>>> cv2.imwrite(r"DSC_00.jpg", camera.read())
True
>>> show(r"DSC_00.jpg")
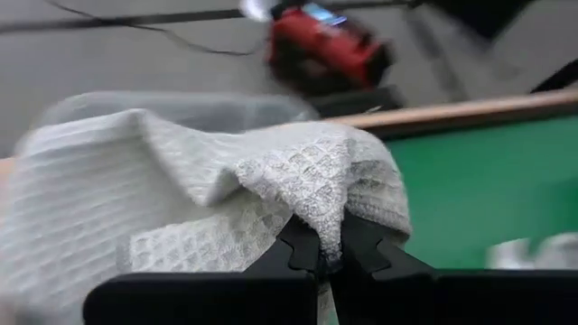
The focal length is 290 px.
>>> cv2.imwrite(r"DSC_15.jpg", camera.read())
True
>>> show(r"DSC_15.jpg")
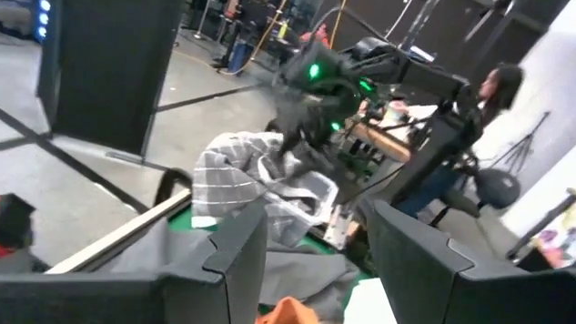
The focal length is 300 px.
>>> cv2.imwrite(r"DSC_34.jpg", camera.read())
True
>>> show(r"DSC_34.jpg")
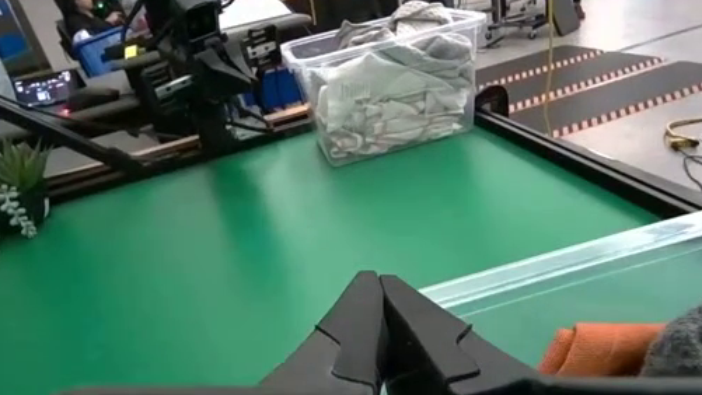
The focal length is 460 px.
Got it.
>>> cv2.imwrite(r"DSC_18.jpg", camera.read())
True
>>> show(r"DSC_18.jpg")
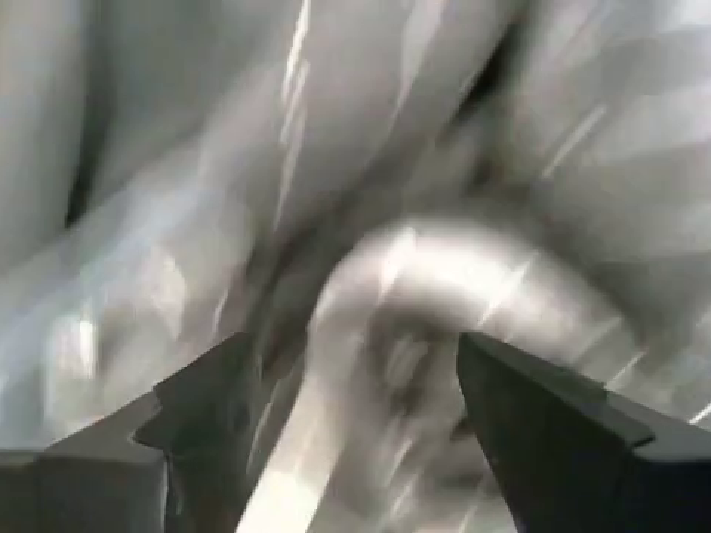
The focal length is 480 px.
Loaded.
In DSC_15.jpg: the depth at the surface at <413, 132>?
6.1 feet
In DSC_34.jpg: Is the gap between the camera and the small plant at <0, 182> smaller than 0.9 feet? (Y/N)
N
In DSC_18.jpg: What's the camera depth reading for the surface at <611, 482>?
0.2 feet
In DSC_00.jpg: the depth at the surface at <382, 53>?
3.6 feet
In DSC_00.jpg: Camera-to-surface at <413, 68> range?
5.3 feet
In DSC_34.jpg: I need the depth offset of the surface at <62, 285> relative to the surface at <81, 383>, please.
0.4 feet
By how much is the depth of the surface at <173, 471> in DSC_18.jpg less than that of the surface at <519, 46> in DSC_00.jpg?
5.7 feet
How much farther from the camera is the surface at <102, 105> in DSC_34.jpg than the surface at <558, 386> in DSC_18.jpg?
3.0 feet
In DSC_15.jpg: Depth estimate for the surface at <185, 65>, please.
12.8 feet
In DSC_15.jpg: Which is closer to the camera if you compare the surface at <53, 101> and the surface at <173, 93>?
the surface at <53, 101>
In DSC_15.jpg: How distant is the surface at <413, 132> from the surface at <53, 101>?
7.0 feet
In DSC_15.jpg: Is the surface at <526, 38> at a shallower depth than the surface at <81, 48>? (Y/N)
N
